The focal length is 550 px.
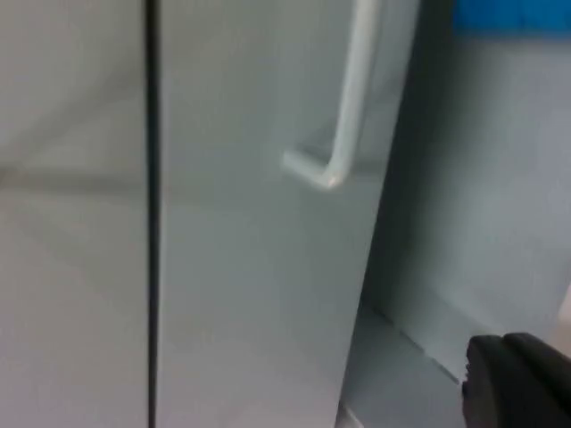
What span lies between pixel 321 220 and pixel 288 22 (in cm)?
6.3

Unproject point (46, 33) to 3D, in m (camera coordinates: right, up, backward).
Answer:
(-0.054, 0.043, -0.123)

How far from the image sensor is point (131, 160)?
14.4 cm

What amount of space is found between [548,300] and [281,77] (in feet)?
0.508

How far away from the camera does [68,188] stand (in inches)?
5.50

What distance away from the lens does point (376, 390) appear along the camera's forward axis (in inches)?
10.14

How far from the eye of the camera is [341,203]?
0.594ft

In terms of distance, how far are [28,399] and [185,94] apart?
0.099 m

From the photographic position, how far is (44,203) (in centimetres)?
13.9

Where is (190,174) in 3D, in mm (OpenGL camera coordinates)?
(-28, 14, -153)

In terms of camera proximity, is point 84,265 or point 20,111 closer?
point 20,111

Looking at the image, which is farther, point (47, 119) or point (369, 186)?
point (369, 186)

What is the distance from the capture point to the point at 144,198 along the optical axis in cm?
15.0

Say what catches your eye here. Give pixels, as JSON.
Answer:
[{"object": "blue block", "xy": [508, 16]}]

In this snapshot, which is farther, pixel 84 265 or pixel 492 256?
pixel 492 256

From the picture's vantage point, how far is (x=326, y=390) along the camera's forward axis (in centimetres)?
21.7

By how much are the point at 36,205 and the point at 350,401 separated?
0.165 m

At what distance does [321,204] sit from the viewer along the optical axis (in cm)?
17.7
